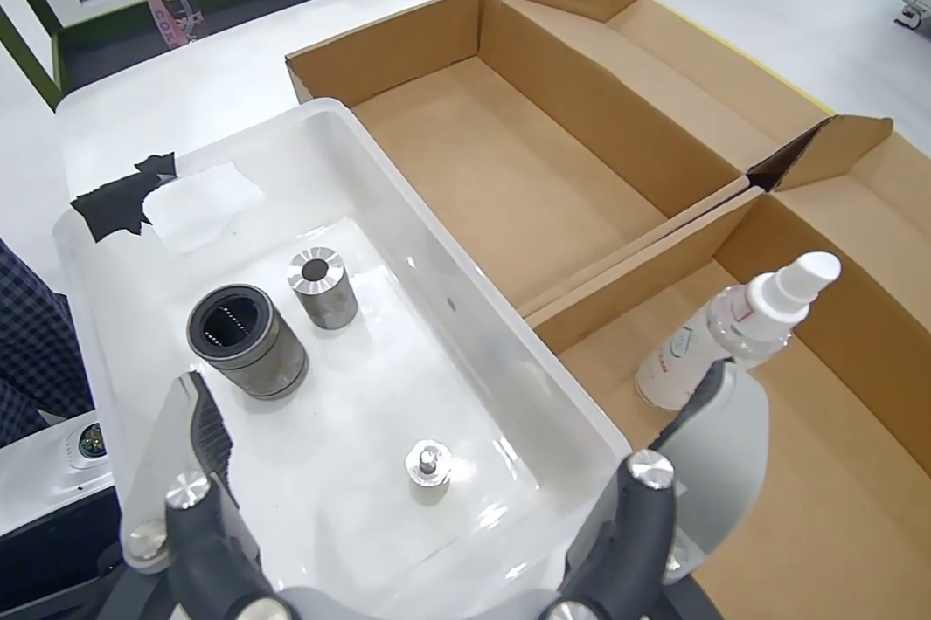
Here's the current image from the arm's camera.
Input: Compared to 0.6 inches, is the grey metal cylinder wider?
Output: yes
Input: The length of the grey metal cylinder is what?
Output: 2.3 inches
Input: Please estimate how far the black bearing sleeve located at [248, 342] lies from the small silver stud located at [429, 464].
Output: 4.7 inches
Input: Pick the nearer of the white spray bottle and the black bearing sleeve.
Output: the white spray bottle
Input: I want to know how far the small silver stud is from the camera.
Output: 8.6 inches
